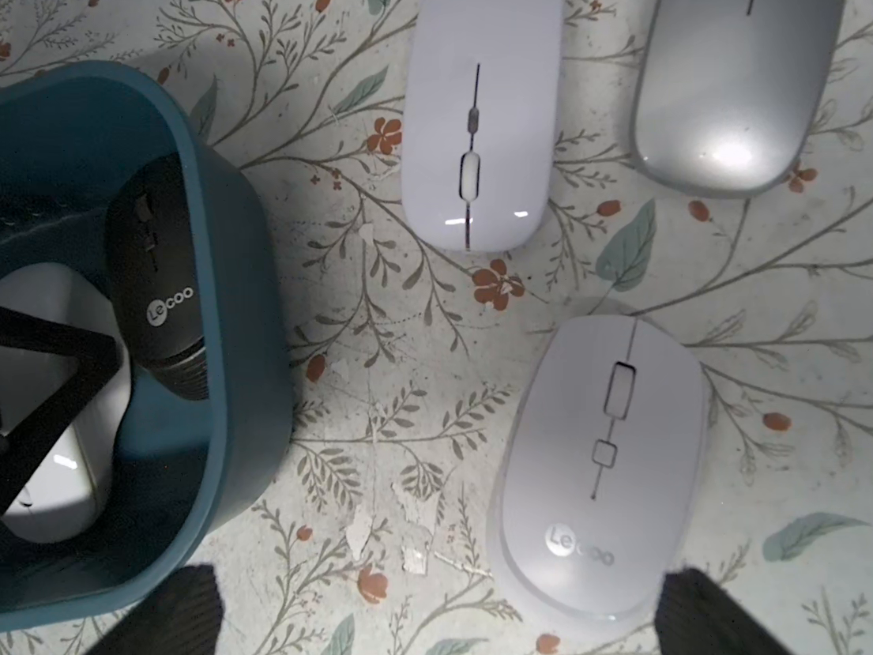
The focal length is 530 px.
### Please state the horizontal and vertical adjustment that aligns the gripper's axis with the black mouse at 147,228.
Left 12 cm, up 2 cm

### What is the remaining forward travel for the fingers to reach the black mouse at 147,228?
13 cm

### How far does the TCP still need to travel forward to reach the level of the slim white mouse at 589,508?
5 cm

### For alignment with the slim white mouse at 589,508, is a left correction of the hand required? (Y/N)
N

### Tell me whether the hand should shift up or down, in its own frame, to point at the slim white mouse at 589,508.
Down

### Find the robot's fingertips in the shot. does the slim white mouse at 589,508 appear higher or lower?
Higher

